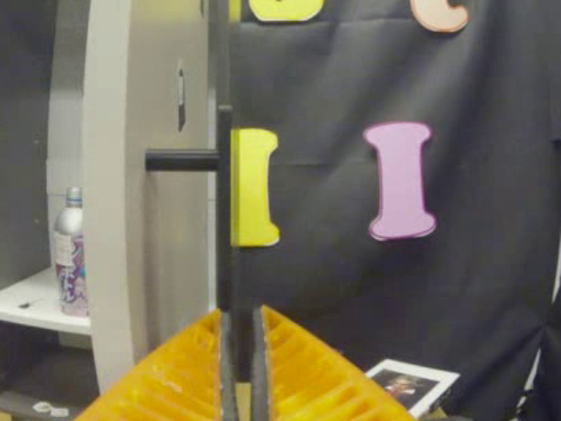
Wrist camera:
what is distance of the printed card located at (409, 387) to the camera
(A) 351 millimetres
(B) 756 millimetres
(B)
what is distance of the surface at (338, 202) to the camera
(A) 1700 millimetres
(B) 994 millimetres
(B)
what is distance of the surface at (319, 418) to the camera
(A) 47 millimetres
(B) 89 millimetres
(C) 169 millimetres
(B)
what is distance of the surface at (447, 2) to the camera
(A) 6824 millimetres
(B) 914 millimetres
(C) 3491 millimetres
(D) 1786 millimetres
(B)
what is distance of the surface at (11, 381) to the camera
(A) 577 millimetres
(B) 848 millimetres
(A)
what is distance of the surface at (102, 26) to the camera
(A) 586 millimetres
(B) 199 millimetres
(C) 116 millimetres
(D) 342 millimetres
(C)
